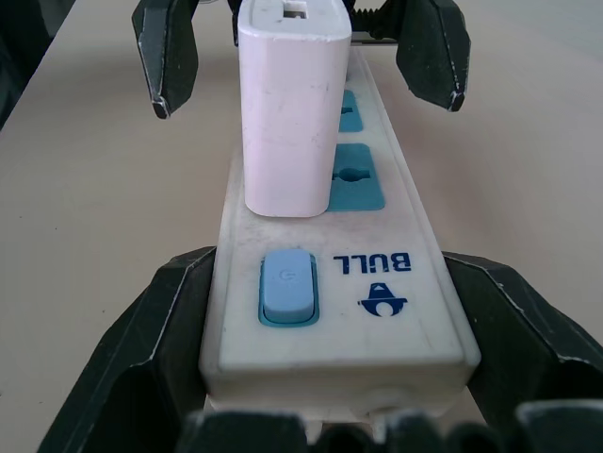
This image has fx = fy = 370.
I want to know how far the point at (411, 316) is from the camera. 77 millimetres.
Length of the straight line joining the point at (411, 316) and the point at (208, 394)? 44 millimetres.
Find the depth of the point at (217, 350). 72 millimetres.
Camera-to-point at (151, 75) range? 92 millimetres.
Given 40 millimetres, is the point at (193, 344) nearer the camera than that? (Y/N) N.
